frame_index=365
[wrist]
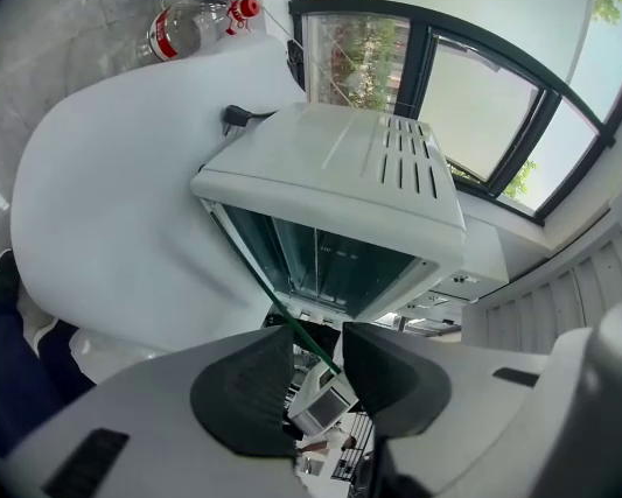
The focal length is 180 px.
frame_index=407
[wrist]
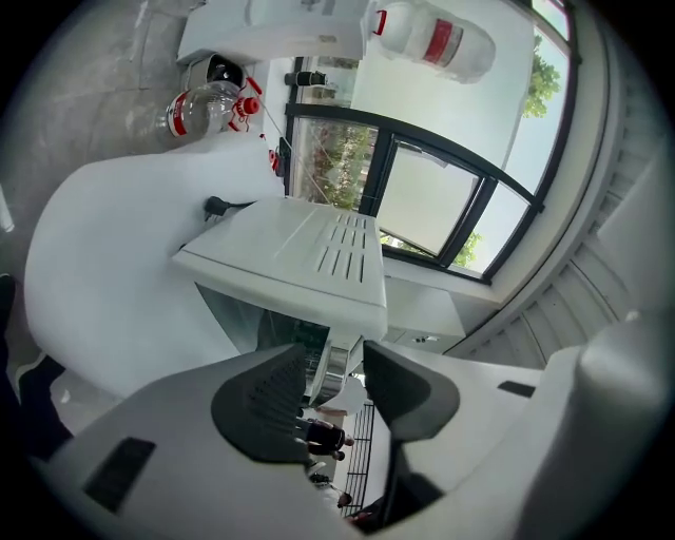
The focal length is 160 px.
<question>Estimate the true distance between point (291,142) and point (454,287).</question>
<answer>Straight line: 174.1cm.</answer>
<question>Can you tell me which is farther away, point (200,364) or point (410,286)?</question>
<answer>Point (410,286) is further.</answer>
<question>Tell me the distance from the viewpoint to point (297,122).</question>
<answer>Point (297,122) sits about 89.3cm away.</answer>
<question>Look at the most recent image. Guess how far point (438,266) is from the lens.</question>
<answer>Roughly 133.2cm from the viewpoint.</answer>
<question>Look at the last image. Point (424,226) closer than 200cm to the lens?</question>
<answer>Yes.</answer>
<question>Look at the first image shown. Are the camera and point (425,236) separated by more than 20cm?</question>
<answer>No.</answer>
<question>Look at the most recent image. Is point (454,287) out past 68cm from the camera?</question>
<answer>Yes.</answer>
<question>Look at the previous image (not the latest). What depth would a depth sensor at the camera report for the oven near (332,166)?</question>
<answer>About 15.0cm from the camera.</answer>
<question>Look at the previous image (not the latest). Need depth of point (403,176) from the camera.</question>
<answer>Estimated at 13.9cm.</answer>
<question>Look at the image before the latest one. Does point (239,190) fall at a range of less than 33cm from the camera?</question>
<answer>Yes.</answer>
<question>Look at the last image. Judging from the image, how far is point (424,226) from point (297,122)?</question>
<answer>Roughly 131.3cm.</answer>
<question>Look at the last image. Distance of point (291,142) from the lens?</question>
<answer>Somewhere near 95.8cm.</answer>
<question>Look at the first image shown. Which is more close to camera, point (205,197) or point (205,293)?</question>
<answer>Should be point (205,197).</answer>
